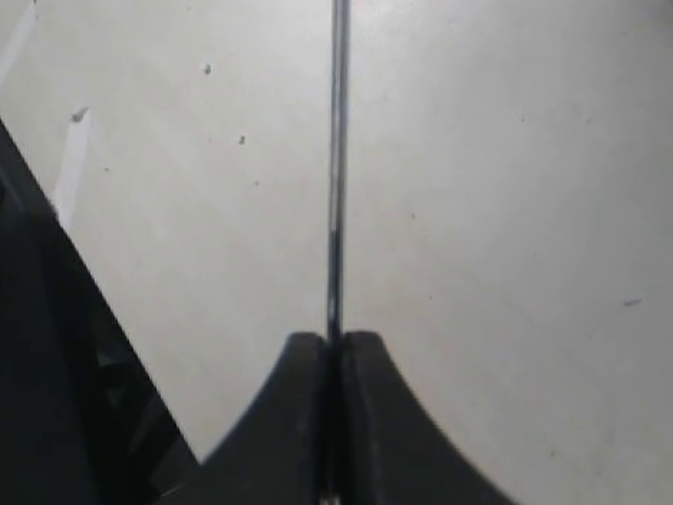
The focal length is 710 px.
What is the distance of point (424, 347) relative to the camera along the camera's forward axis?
9.72 inches

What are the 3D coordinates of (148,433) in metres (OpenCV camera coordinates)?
(-0.097, 0.094, 0.378)

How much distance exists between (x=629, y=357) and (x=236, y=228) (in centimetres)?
17.0

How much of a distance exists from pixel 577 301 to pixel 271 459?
0.158 m

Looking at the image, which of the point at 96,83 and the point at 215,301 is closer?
the point at 215,301

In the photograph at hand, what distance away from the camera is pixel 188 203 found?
0.333 m

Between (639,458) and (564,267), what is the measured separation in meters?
0.056

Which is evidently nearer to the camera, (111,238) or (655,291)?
(655,291)

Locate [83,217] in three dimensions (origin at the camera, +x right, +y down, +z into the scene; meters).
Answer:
(-0.137, -0.019, 0.384)

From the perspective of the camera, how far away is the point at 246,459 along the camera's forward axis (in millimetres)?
80

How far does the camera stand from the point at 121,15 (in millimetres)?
392

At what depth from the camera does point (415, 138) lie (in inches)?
10.23

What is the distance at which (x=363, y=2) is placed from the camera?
28.4 cm

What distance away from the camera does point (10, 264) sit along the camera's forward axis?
16.67 inches

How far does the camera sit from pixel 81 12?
41.8 centimetres

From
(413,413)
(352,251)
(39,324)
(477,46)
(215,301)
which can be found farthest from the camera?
(39,324)

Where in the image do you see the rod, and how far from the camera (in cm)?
(336, 95), 28.6 cm

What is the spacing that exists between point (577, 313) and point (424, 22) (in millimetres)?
123
